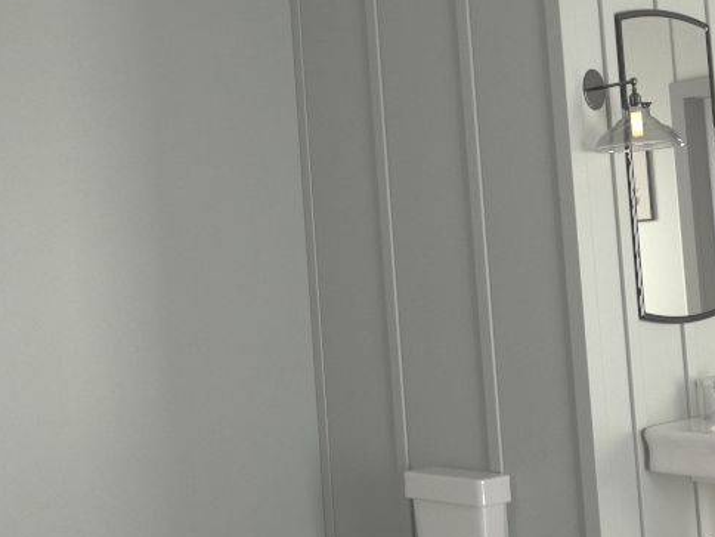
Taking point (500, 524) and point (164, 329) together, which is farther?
point (164, 329)

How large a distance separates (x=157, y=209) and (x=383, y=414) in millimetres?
935

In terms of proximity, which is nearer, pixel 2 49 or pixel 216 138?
pixel 2 49

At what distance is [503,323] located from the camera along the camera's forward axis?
3.63 metres

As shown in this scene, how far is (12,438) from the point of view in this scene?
3.65 m

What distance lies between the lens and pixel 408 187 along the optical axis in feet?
12.8

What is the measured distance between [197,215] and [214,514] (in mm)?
913

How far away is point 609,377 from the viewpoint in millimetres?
3450

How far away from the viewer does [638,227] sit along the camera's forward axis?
3532 mm

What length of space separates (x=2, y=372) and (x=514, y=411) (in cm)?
141

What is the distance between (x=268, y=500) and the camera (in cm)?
417

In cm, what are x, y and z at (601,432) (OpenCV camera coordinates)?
(63, 42, 341)

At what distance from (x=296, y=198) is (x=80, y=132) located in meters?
0.79

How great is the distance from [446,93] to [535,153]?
39cm

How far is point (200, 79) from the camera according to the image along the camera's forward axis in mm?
4073

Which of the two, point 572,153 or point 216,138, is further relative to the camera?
point 216,138

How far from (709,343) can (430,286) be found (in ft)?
2.68

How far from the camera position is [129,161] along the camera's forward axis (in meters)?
3.90

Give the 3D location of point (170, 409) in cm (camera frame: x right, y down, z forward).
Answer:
(-56, 42, 396)

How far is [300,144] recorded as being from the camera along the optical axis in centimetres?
430

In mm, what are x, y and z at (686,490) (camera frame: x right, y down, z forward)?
(905, 609, 3629)

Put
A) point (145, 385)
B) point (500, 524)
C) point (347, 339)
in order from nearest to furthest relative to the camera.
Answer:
point (500, 524), point (145, 385), point (347, 339)

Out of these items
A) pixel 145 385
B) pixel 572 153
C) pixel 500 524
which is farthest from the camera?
pixel 145 385
